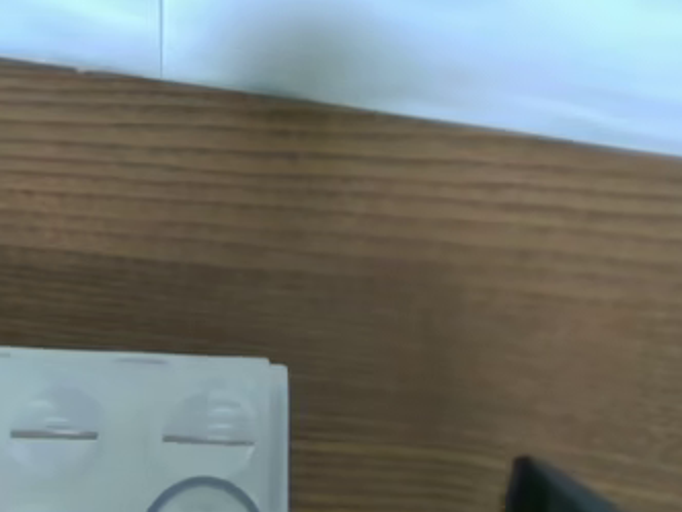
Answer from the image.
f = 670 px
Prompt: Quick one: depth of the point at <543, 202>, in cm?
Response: It's 28.5 centimeters away.

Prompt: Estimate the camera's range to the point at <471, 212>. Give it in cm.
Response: The point at <471, 212> sits about 27.6 centimeters away.

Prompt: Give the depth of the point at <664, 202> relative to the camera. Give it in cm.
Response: The camera is 29.7 centimeters from the point at <664, 202>.

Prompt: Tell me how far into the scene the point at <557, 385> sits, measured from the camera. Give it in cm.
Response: Its depth is about 25.1 centimeters.

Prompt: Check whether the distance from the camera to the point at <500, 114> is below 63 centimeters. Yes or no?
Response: Yes

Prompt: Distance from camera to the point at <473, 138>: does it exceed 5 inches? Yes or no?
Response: Yes

